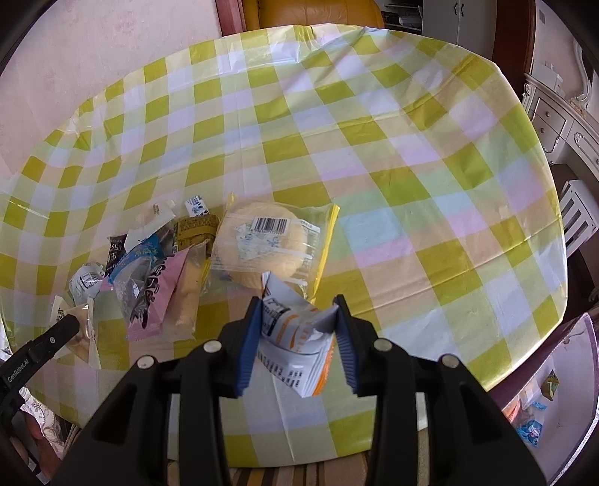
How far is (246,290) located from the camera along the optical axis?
187 mm

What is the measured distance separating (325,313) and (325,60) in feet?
1.503

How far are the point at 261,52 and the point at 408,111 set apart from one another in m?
0.317

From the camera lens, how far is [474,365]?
12.7 centimetres

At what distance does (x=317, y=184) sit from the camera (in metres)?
0.247

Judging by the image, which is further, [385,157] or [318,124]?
[318,124]

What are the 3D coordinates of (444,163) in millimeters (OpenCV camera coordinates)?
(190, -108, 244)

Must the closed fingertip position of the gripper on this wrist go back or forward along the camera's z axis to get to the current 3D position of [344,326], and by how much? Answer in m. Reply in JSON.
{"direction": "back", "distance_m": 0.034}

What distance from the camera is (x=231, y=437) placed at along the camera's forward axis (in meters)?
0.121

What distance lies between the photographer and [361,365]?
2.78 inches

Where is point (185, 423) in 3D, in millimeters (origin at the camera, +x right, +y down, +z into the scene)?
(-30, 47, 42)

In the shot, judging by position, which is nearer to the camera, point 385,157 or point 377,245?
point 377,245

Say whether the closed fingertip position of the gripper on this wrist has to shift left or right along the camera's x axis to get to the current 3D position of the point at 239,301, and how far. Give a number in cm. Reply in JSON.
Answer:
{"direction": "left", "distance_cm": 4.9}

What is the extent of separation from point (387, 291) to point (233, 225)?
13.4 centimetres

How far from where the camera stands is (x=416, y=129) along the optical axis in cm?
27.3

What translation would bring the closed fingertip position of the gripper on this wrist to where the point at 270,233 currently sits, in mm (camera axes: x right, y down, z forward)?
(-21, -46, 37)

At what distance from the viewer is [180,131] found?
0.340 m

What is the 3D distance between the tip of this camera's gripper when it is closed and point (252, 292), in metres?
0.068

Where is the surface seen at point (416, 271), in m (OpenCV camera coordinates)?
(0.102, 0.022, 0.181)

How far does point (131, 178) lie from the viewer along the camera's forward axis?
1.005 feet

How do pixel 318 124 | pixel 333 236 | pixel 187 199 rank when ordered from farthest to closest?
pixel 318 124, pixel 187 199, pixel 333 236

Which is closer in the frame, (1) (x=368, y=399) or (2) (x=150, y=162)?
(1) (x=368, y=399)

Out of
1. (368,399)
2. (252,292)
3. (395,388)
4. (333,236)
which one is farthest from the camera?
(333,236)

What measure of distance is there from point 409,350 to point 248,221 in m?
0.158

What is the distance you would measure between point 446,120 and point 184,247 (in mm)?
364

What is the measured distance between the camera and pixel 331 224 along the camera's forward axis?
18.9cm

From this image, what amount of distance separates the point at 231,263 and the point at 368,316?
11.0cm
